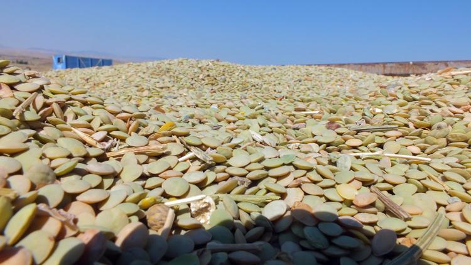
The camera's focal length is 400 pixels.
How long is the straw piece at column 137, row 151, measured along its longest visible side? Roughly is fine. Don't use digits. sixteen millimetres
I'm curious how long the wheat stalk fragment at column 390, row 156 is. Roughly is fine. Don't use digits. twenty-seven millimetres
